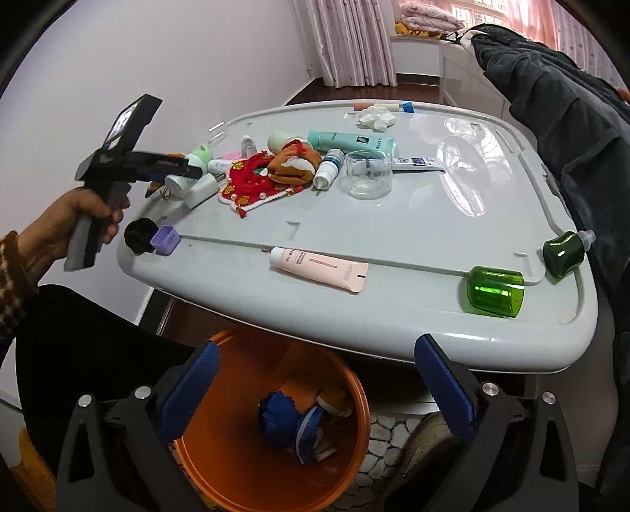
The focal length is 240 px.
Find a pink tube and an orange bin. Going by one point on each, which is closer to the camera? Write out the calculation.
Pink tube: pixel (319, 268), depth ~ 18.9 cm
Orange bin: pixel (244, 465), depth ~ 26.9 cm
Compare the depths: 18.9 < 26.9
Answer: pink tube
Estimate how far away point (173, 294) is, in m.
0.232
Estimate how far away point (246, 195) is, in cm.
27.2
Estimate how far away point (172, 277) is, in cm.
23.1
